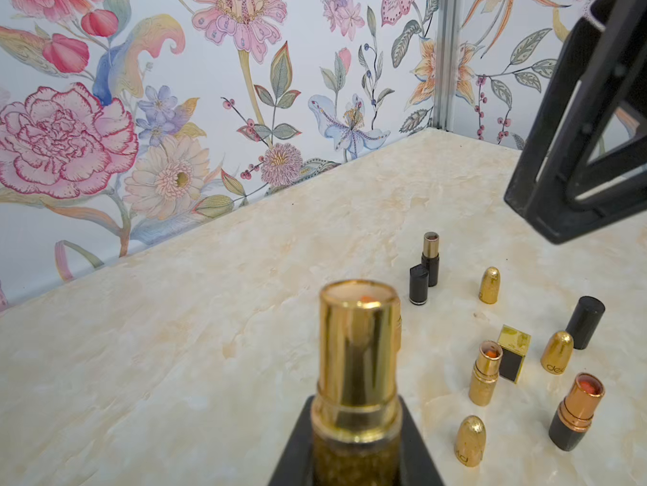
Does the point at (189, 321) appear closer to the camera than the point at (435, 410) in this picture?
[1] No
[2] Yes
1
Of the two, the point at (564, 452) and the point at (68, 395), which is closest to the camera?
[1] the point at (564, 452)
[2] the point at (68, 395)
1
If you stretched a string from the point at (435, 410) straight to the point at (68, 395), how long would it be?
[1] 52 inches
[2] 14 inches
[3] 26 inches
[4] 7 inches
2
